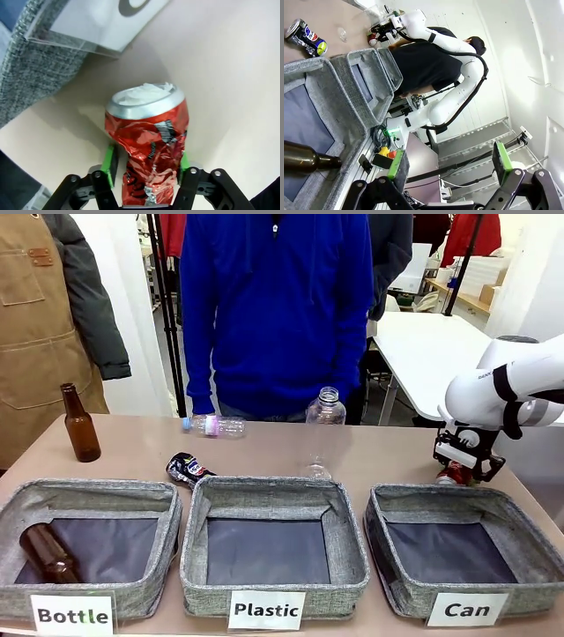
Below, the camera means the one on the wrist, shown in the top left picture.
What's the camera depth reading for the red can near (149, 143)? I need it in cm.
10 centimeters
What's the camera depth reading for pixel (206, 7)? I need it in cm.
10 centimeters
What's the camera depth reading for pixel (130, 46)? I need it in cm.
12 centimeters
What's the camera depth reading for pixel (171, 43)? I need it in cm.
12 centimeters
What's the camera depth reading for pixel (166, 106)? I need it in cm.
9 centimeters
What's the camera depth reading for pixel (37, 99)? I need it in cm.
9 centimeters
